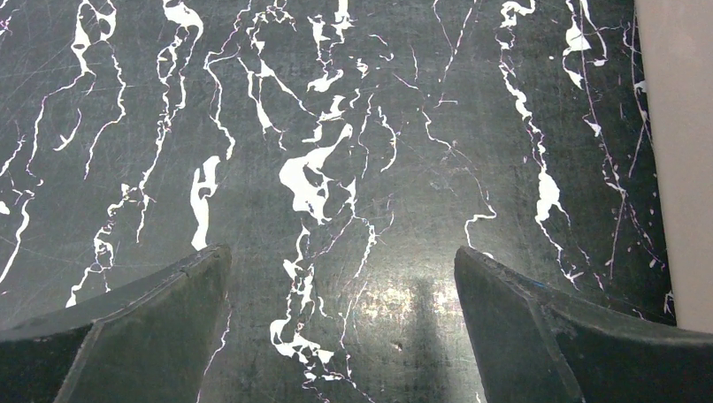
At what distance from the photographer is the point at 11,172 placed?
7.70 inches

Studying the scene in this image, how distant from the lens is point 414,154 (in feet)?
0.677

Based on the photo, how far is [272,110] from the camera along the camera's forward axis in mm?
214

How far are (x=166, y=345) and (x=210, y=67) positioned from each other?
0.575 feet

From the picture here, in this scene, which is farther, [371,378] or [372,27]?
[372,27]

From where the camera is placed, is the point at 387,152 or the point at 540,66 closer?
the point at 387,152

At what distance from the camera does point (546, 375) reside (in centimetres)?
8.4

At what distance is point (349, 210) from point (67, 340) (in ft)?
0.462

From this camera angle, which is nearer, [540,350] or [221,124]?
[540,350]

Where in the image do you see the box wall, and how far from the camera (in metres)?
(687,169), 0.173 metres

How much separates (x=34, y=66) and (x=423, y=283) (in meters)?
0.255

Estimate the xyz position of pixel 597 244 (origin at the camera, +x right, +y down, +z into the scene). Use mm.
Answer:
(120, 21, 191)

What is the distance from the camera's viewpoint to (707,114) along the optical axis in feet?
0.540

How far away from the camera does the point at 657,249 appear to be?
0.625 feet

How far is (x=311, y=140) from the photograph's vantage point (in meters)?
0.208

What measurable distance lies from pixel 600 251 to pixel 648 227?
3.0cm

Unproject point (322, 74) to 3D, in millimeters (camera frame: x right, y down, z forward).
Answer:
(-20, -74, 223)

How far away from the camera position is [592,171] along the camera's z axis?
8.08 inches
